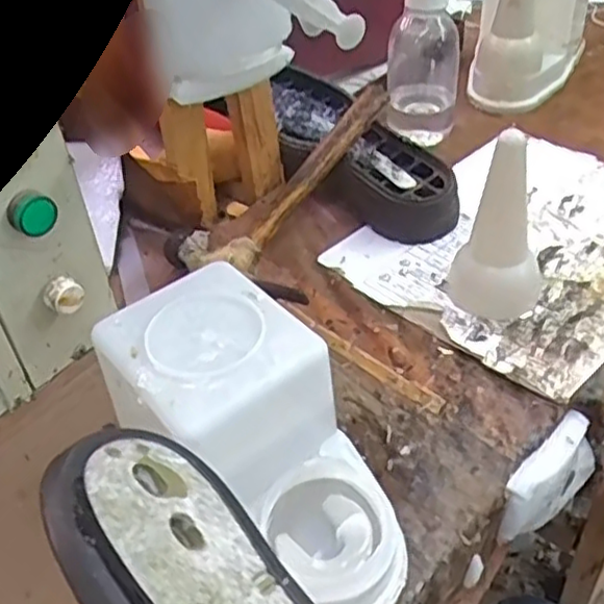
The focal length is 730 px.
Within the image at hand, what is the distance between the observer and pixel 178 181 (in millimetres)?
626

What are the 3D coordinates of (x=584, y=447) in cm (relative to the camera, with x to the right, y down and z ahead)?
(19.9, 10.2, 51.6)

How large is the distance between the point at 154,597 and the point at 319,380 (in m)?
0.254

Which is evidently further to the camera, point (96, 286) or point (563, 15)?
point (563, 15)

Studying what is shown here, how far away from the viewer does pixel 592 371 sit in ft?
1.661

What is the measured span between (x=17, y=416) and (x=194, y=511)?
0.382 m

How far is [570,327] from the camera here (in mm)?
540

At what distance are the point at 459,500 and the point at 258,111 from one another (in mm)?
365

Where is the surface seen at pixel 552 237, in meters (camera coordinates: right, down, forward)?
(0.216, -0.055, 0.626)

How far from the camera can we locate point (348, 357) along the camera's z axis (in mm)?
549

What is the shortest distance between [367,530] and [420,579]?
4.3 centimetres

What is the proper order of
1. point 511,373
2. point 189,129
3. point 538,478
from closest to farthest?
point 538,478
point 511,373
point 189,129

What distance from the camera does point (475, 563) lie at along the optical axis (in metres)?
0.482

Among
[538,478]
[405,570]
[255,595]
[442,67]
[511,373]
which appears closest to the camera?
[255,595]

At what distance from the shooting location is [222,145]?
665mm

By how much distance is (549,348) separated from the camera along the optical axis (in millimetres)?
525

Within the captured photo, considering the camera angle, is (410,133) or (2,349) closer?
(2,349)

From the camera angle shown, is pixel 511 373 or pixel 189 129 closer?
pixel 511 373

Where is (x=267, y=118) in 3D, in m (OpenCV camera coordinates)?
(-0.031, -0.163, 0.639)

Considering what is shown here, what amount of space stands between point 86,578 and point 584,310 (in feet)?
1.553

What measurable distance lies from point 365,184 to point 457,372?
199mm

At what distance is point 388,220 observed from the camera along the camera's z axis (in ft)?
2.091

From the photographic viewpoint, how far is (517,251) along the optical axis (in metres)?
0.541
